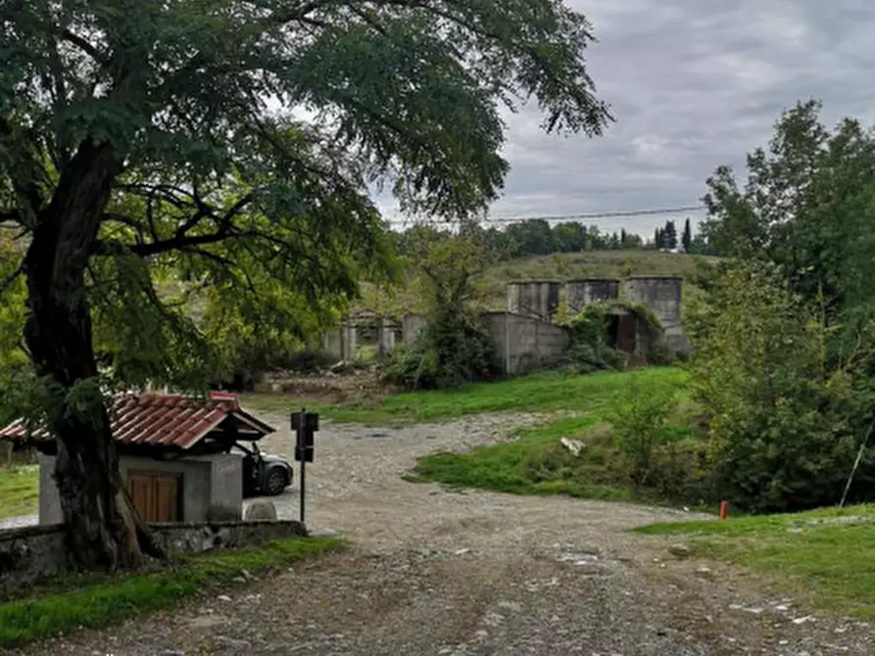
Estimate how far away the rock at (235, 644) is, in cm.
716.8
